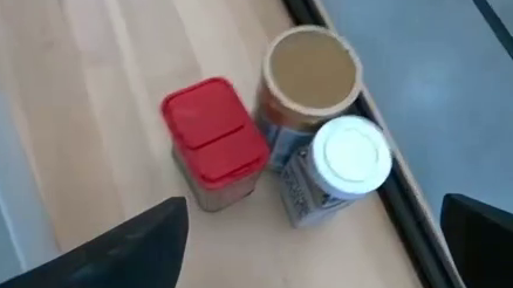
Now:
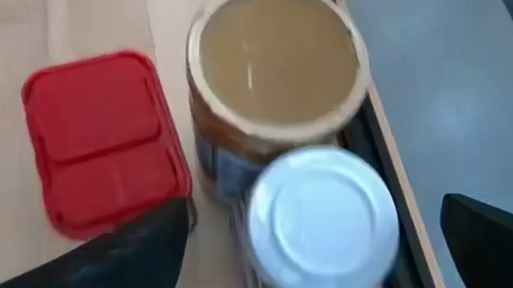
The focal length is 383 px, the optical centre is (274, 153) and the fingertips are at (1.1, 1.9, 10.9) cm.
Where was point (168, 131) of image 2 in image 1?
[249, 123]
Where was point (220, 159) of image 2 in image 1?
[282, 134]
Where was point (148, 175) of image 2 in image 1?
[243, 149]
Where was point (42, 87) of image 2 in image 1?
[174, 106]
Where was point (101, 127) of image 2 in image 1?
[212, 125]
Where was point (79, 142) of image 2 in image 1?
[201, 135]
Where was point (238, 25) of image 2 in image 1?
[288, 58]
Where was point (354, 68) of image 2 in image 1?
[353, 72]
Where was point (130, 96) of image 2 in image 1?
[224, 105]
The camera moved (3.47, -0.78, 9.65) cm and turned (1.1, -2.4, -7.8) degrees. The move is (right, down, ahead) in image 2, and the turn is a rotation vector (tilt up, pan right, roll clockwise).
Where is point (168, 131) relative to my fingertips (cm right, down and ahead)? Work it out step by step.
Match in image 1: (249, 123)
Lens distortion: small
With the camera's turn undone = (249, 123) rotated by (-1.1, 2.4, 7.8) degrees = (269, 128)
Shift in x = 269 - 168 = 101 px
Pixels from centre = 269 - 274 = -5 px
Depth = (focal length * move right - pixels from centre * move ahead) / shift = (383 * 3.47 - (-5) * 9.65) / 101 = (1329.01 - (-48.25)) / 101 = 1377.26 / 101 = 13.6 cm
Right of the camera = (x - centre x) * depth / focal length = (168 - 274) * 13.6 / 383 = -3.8 cm
Down from the camera = (y - centre y) * depth / focal length = (131 - 153) * 13.6 / 383 = -0.8 cm
From the fingertips = (right, down, depth) - fingertips = (-3.8, -0.8, 13.6) - (1.1, 1.9, 10.9) = (-4.9, -2.7, 2.7) cm
Between the fingers? no
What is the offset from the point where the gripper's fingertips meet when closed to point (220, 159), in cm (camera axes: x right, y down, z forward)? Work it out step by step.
Match in image 1: (282, 134)
Lens distortion: small
With the camera's turn undone = (282, 134) rotated by (-1.1, 2.4, 7.8) degrees = (300, 144)
Shift in x = 300 - 220 = 80 px
Pixels from centre = 300 - 274 = 26 px
Depth = (focal length * move right - pixels from centre * move ahead) / shift = (383 * 3.47 - 26 * 9.65) / 80 = (1329.01 - 250.9) / 80 = 1078.11 / 80 = 13.5 cm
Right of the camera = (x - centre x) * depth / focal length = (220 - 274) * 13.5 / 383 = -1.9 cm
Down from the camera = (y - centre y) * depth / focal length = (159 - 153) * 13.5 / 383 = 0.2 cm
From the fingertips = (right, down, depth) - fingertips = (-1.9, 0.2, 13.5) - (1.1, 1.9, 10.9) = (-3.0, -1.7, 2.6) cm
Between the fingers? no
